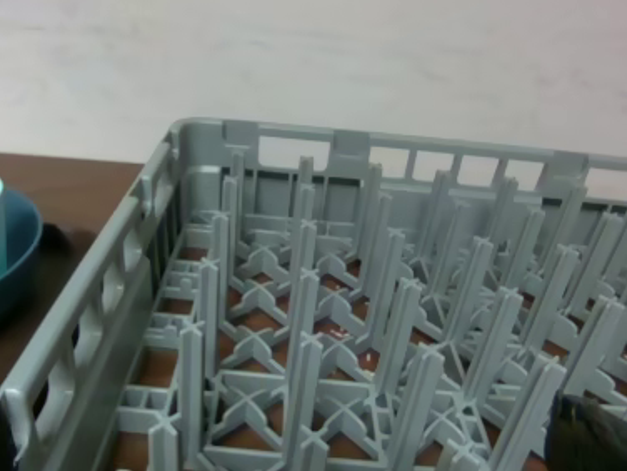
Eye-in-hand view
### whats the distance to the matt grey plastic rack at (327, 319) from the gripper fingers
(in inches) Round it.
11 inches

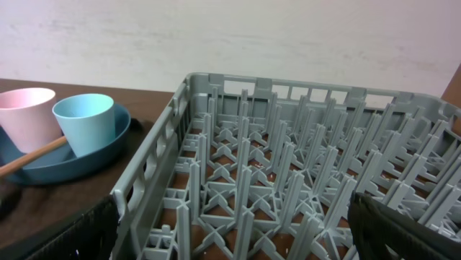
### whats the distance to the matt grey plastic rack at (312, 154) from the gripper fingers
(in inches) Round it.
11 inches

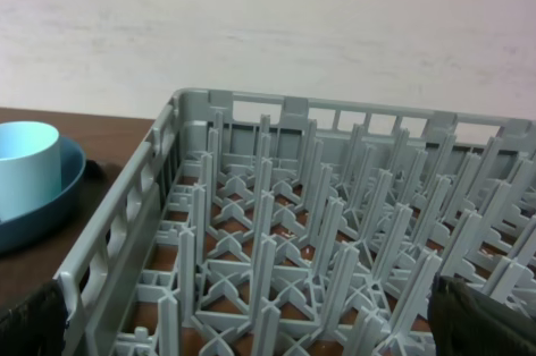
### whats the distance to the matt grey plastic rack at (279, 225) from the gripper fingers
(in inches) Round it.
11 inches

